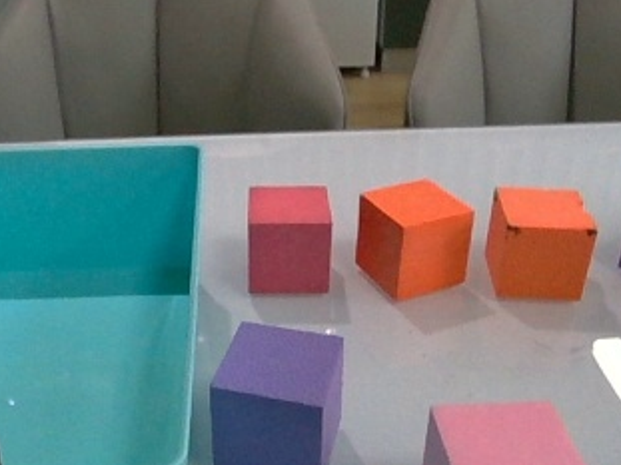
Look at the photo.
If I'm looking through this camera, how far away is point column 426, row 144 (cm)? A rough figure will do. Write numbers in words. eighty-five centimetres
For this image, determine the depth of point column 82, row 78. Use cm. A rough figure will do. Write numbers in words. one hundred three centimetres
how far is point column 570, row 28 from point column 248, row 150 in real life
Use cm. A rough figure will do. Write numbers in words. fifty-three centimetres
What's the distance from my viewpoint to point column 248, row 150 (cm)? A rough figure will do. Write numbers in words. eighty-three centimetres
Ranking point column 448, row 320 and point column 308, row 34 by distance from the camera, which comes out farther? point column 308, row 34
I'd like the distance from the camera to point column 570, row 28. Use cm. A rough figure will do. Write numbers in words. one hundred eleven centimetres
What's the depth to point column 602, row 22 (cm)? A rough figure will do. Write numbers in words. one hundred ten centimetres
